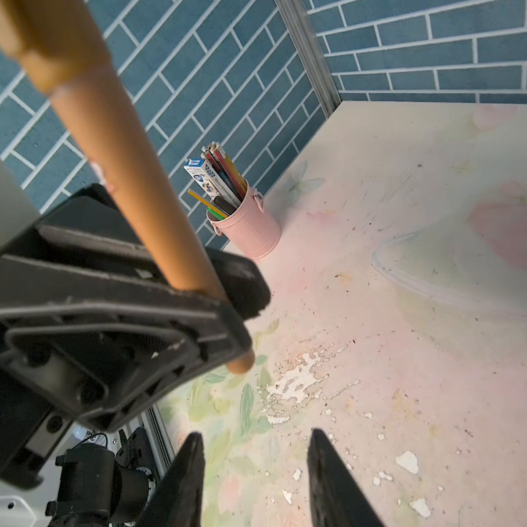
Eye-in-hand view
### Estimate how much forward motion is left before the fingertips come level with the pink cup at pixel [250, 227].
17 in.

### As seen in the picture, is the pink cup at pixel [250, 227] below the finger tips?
No.

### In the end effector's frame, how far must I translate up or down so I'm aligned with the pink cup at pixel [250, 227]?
3 in down.

